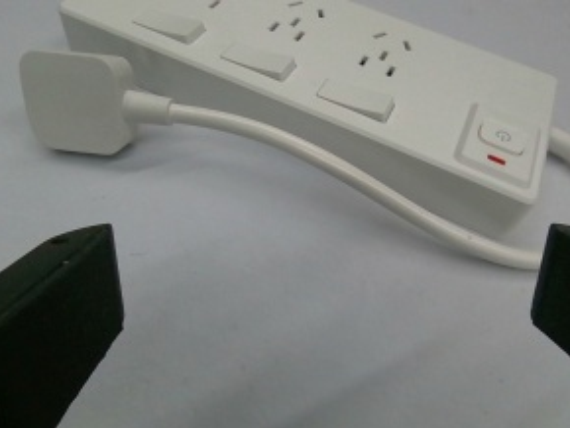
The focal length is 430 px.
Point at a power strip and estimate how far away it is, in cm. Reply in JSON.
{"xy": [425, 108], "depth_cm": 17.4}
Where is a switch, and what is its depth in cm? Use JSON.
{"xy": [372, 103], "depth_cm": 16.9}
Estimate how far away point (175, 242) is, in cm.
15.5
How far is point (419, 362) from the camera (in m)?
0.141
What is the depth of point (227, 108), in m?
0.184
